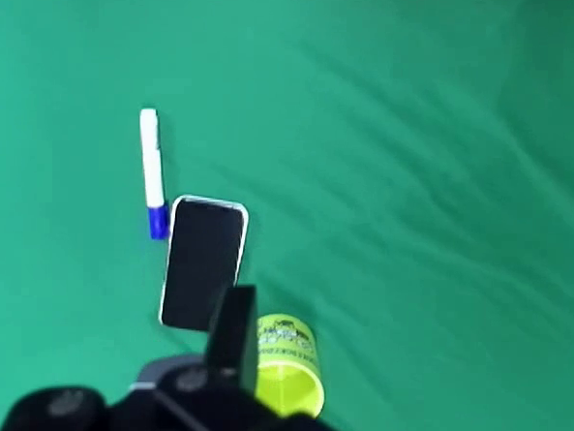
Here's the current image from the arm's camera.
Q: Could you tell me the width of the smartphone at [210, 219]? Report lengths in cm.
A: 7.2
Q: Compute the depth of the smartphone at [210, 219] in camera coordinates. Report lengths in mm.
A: 713
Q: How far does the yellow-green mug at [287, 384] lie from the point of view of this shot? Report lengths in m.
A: 0.750
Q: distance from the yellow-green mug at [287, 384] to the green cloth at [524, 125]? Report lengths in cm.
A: 36.0
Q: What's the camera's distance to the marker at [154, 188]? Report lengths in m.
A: 0.694
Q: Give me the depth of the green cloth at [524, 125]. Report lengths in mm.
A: 707
